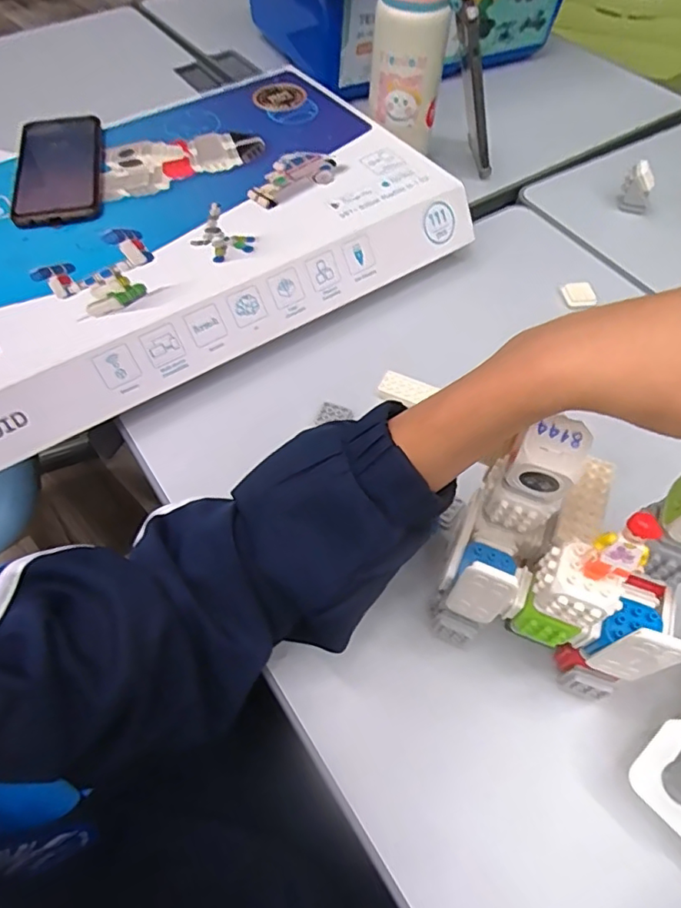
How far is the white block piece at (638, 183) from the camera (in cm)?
58.0
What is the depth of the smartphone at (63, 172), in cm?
49.8
